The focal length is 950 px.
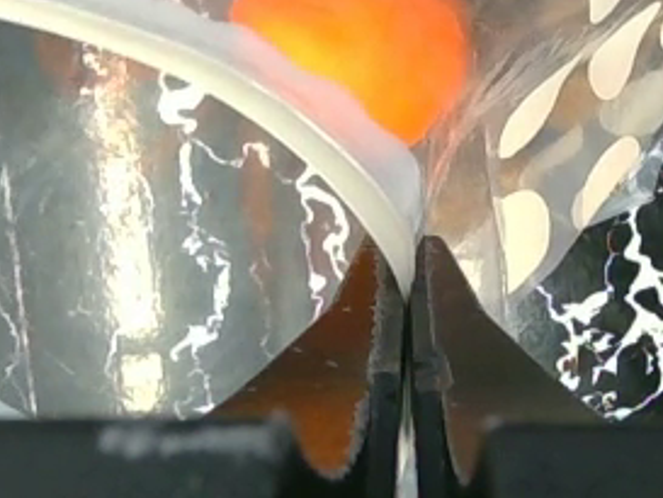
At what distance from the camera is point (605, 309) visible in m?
0.39

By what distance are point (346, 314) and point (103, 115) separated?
301 millimetres

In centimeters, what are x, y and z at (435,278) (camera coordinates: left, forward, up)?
(-1.3, 12.1, -0.4)

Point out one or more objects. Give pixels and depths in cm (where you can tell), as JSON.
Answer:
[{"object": "orange", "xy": [353, 23]}, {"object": "zip-top bag", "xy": [69, 144], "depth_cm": 39.5}]

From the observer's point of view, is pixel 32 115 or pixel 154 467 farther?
pixel 32 115

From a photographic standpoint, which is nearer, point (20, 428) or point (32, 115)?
point (20, 428)

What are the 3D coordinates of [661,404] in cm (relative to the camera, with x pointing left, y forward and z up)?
(-14.0, 40.1, -6.5)

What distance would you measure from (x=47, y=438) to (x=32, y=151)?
381 millimetres

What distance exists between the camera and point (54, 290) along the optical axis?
417 mm

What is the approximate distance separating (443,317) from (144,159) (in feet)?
0.99

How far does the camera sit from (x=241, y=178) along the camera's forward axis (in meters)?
0.39

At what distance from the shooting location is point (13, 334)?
42.6 cm

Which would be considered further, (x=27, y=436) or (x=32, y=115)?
(x=32, y=115)

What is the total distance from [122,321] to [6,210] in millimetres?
67

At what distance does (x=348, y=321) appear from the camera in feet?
0.35

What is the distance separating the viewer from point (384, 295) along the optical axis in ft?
0.38

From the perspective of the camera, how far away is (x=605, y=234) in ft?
1.25

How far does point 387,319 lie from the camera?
108mm
